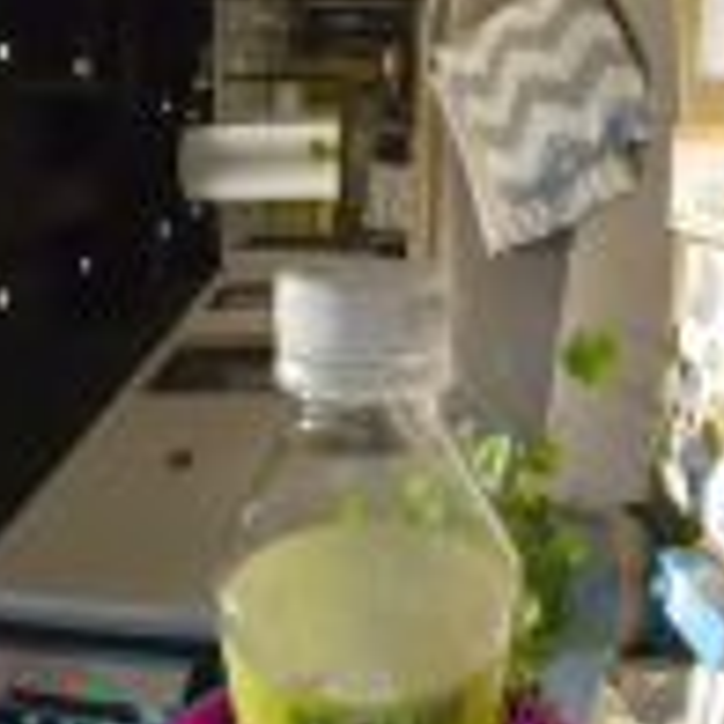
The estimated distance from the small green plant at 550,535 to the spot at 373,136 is 420 cm.
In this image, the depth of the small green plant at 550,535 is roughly 47 cm.
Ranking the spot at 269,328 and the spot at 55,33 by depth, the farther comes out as the spot at 269,328.
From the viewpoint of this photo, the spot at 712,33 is 37 cm away.
